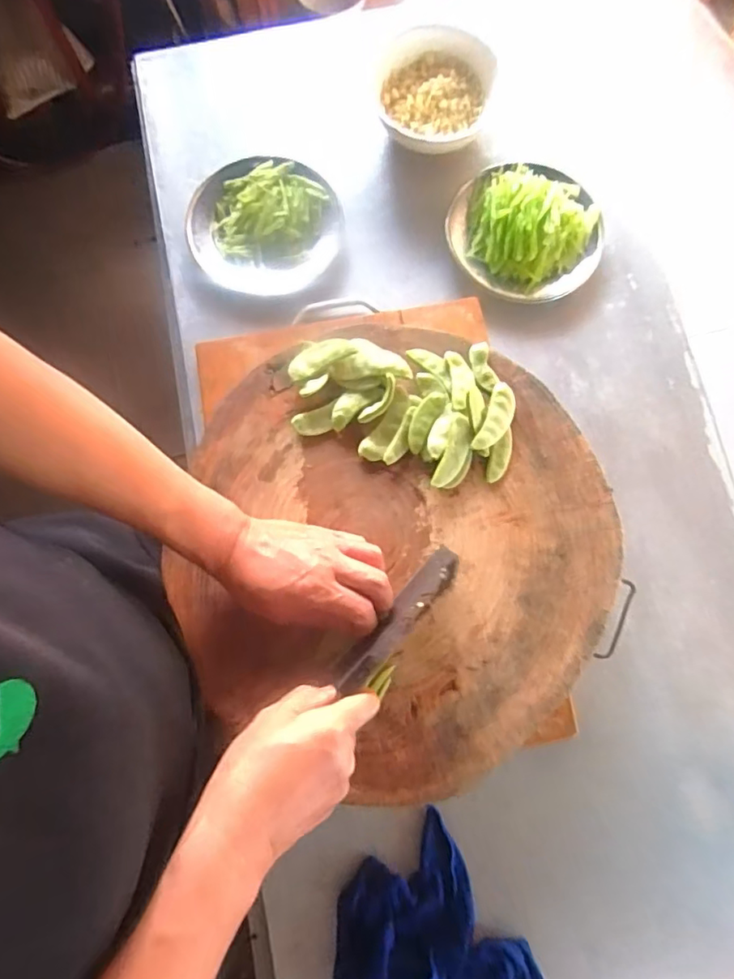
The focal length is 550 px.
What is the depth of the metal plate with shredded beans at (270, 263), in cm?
69.2
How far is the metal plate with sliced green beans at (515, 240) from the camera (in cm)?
65.7
